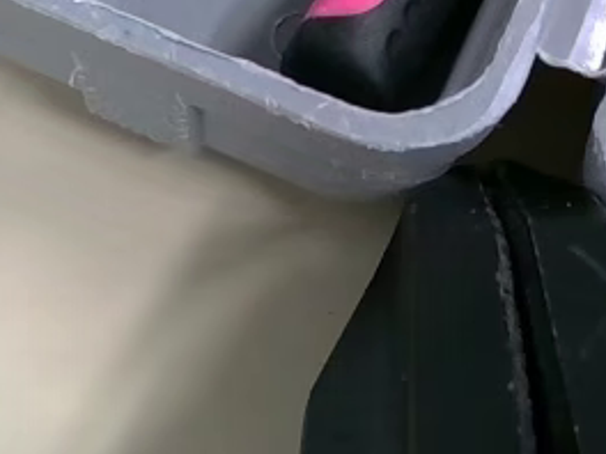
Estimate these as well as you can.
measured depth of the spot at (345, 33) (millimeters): 84
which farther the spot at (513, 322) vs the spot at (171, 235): spot at (171, 235)
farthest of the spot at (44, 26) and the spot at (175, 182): spot at (175, 182)
